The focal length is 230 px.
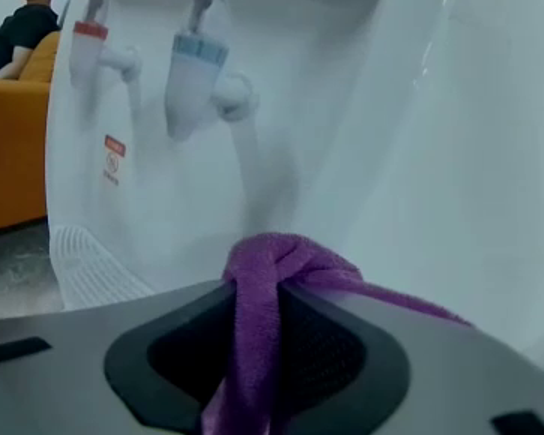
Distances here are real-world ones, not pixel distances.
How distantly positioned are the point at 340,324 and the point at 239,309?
0.146 ft

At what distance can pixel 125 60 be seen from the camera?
0.14 metres

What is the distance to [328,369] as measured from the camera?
3.08 inches

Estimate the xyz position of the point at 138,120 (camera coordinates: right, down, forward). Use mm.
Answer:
(-115, -78, 163)

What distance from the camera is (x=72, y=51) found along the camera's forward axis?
3.92 inches

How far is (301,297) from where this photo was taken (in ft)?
0.31

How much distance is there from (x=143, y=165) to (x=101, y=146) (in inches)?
2.60

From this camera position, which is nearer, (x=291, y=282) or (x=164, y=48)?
(x=291, y=282)

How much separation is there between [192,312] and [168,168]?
130 millimetres

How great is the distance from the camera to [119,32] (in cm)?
13.6

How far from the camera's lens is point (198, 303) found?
84 mm

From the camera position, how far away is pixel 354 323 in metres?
0.07

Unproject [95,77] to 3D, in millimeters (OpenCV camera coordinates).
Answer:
(-179, -131, 161)

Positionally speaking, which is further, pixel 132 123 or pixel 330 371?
pixel 132 123

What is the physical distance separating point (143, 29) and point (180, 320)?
0.686 feet

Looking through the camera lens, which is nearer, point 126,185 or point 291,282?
point 291,282

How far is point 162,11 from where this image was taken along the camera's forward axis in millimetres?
119
